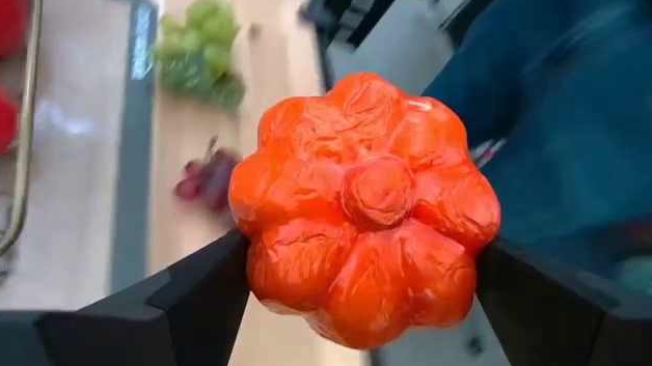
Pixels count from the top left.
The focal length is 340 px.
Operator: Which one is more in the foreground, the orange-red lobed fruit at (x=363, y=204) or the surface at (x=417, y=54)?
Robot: the orange-red lobed fruit at (x=363, y=204)
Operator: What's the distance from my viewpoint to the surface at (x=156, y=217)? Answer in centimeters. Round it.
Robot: roughly 27 cm
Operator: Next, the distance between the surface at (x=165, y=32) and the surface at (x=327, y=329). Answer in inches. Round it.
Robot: roughly 12 in
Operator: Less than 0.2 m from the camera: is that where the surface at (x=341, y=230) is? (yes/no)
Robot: yes
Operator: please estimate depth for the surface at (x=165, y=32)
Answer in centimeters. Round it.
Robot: roughly 30 cm
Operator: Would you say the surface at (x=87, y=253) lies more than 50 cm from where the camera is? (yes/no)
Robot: no
